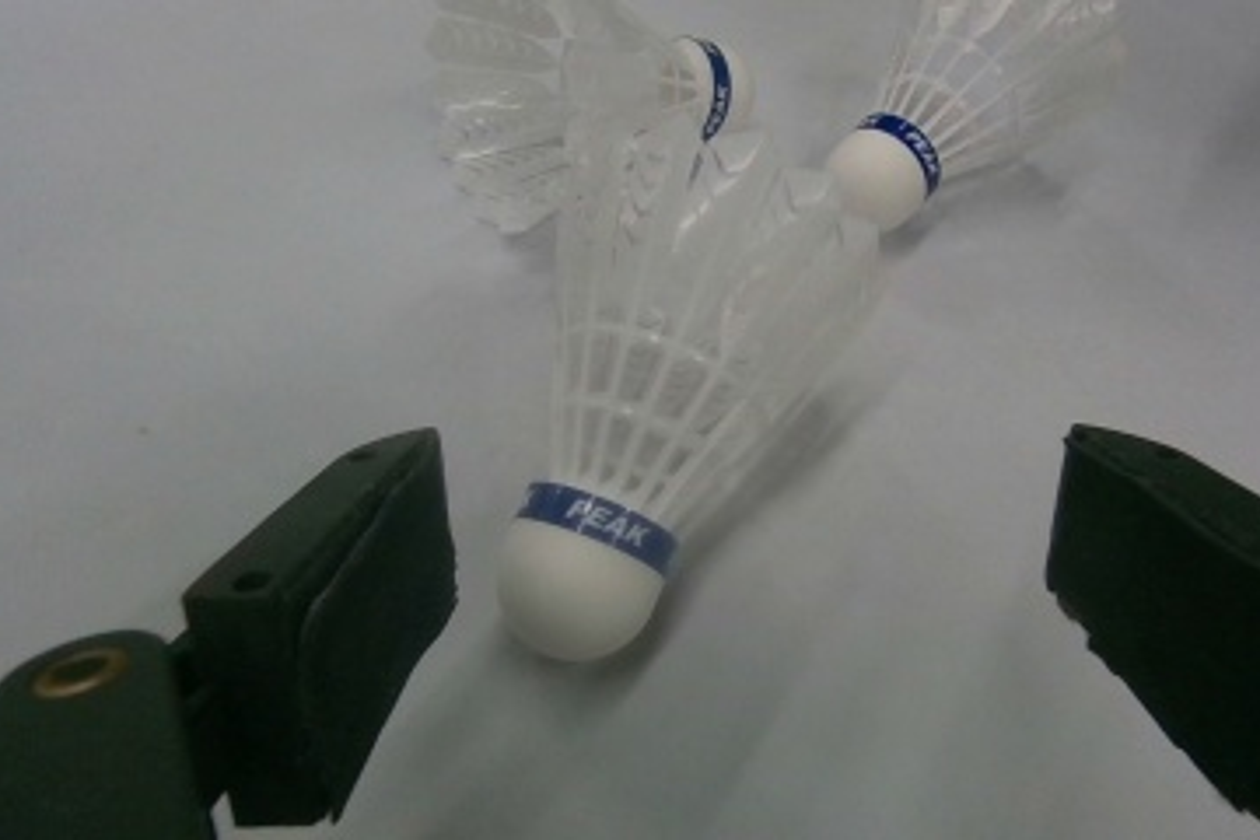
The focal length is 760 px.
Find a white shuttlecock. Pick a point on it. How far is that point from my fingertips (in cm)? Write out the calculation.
Where the fingertips would meet: at (741, 470), depth ≈ 11.4 cm
White shuttlecock: at (719, 281), depth ≈ 12.0 cm
Forward = object depth − fingertip depth = 12.0 − 11.4 = 0.6 cm
Right of the fingertips ≈ -0.3 cm
Down from the fingertips ≈ -2.9 cm
Distance = √(forward² + right² + down²) = √(0.6² + (-0.3)² + (-2.9)²) = 3.0 cm
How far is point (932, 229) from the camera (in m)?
0.207
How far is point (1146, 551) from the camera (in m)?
0.080
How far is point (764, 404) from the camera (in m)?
0.127
